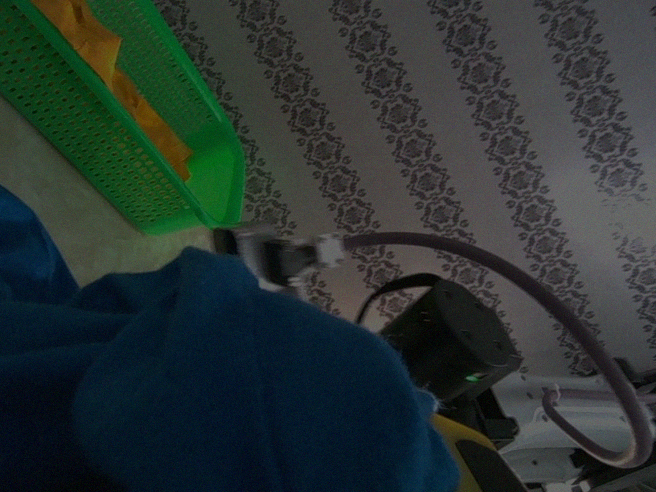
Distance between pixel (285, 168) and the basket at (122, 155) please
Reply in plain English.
A string stretched from pixel (285, 168) to the basket at (122, 155) would measure 33.6 centimetres.
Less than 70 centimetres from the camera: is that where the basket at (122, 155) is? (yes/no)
Yes.
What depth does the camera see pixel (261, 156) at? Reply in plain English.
Pixel (261, 156) sits 68.2 centimetres from the camera.
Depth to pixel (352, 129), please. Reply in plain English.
From the viewpoint of this photo, pixel (352, 129) is 65.5 centimetres away.
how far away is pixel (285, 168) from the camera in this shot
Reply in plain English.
Along the camera's viewing axis, pixel (285, 168) is 68.4 centimetres out.
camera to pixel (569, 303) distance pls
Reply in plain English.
In this image, the depth of pixel (569, 303) is roughly 69.1 centimetres.
